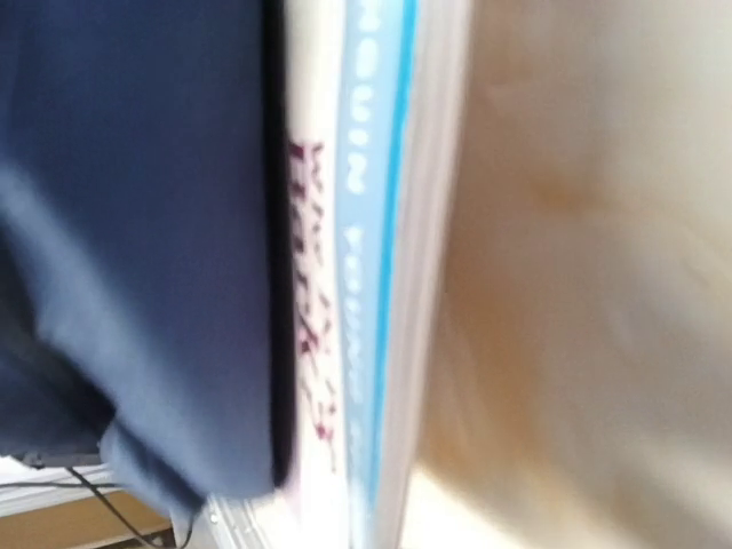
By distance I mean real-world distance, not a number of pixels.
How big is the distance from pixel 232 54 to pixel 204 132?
1.8 centimetres

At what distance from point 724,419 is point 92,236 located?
11.8cm

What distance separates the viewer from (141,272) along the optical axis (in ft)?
0.403

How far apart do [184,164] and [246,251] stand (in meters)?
0.025

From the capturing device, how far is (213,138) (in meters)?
0.122

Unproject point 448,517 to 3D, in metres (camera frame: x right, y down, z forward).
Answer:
(0.022, 0.059, 0.135)

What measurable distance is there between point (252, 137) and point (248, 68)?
1.5 cm

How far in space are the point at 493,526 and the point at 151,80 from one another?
11.8cm

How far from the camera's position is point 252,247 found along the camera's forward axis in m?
0.134

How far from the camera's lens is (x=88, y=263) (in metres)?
0.118

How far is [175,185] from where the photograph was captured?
4.72 inches

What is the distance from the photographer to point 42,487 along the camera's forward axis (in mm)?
706

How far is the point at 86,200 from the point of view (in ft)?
0.370

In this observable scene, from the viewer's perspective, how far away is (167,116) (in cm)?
11.5

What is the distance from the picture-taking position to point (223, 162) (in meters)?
0.125

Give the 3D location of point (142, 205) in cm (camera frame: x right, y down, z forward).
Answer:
(-4.6, -1.5, 11.8)

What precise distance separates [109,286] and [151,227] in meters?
0.016

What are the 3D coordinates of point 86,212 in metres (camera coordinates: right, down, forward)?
(-0.057, -0.013, 0.114)
